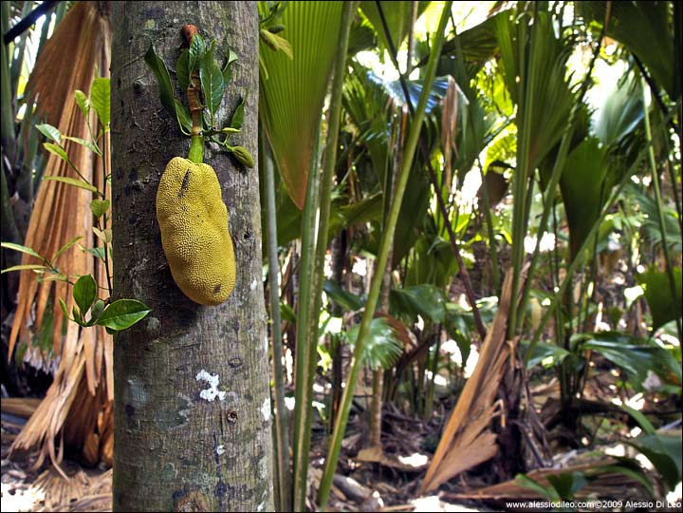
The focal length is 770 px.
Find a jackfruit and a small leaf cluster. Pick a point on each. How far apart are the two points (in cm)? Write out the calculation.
Jackfruit: pixel (196, 231), depth ≈ 124.0 cm
Small leaf cluster: pixel (211, 88), depth ≈ 129.2 cm
Offset in the image plane ≈ 24.2 cm
Depth offset = 129.2 − 124.0 = 5.2 cm
Straight-line distance = √(offset in the image plane² + depth offset²) = √(24.2² + 5.2²) = 24.8 cm
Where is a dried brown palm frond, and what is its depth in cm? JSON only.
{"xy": [476, 404], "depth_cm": 361.4}
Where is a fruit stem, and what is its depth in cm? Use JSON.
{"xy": [194, 104], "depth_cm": 130.1}
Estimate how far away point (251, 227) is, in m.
1.43
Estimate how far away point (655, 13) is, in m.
4.02
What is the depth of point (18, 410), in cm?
450.4
